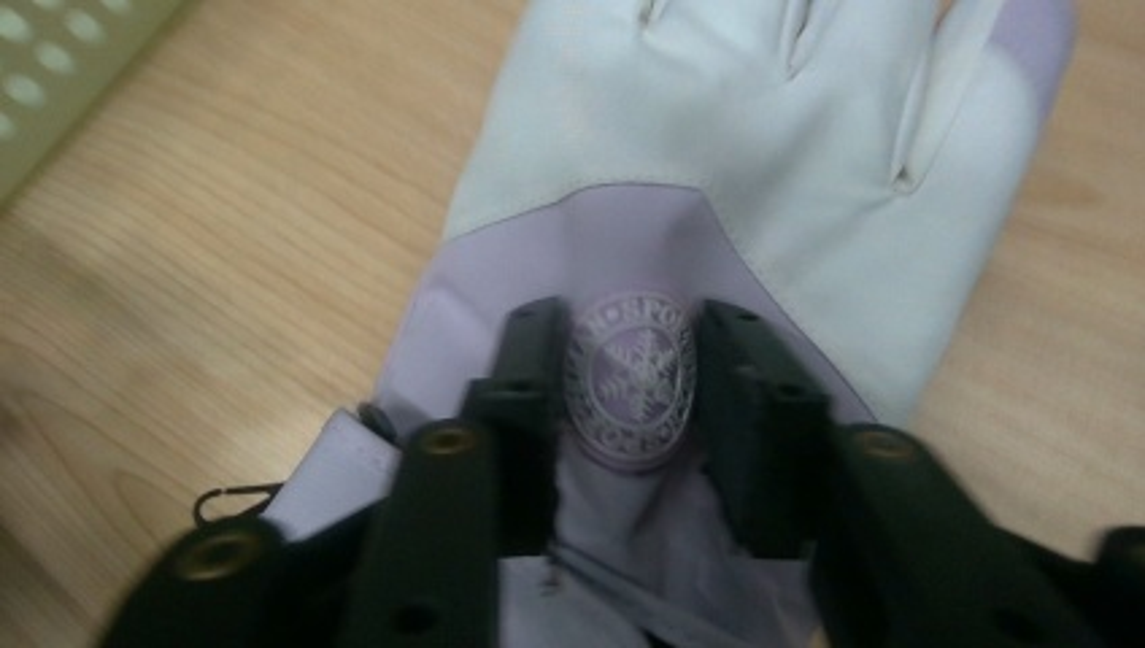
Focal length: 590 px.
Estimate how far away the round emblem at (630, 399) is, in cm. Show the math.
Actual size ≈ 2.7 cm
Edge pixels: (630, 295), (630, 468)
Size in pixels = 468 - 295 = 173 px
Distance from the camera = focal length × actual size / size in pixels = 590 × 2.7 / 173 = 9.2 cm
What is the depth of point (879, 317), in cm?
11.2
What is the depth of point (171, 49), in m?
0.229
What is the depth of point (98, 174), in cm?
21.6
